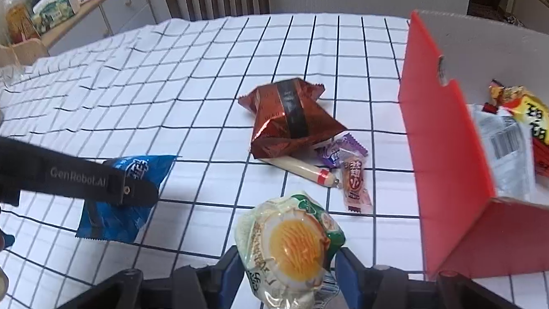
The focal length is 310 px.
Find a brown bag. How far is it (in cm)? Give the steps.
Location: (289, 118)
Endpoints: (283, 80), (301, 152)
Size in the image = sqrt((301 - 283)^2 + (152 - 80)^2) = 74 px
Physical size ≈ 6.4 cm
Distance from the camera = focal length * physical size / size in the image = 310 * 6.4 / 74 = 26.8 cm
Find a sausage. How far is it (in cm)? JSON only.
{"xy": [304, 170], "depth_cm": 26.1}
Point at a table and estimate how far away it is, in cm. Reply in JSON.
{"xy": [172, 105], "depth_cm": 35.0}
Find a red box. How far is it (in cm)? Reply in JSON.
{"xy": [444, 155], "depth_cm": 18.4}
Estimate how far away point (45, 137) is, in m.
0.351
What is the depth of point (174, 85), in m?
0.377
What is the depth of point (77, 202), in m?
0.274
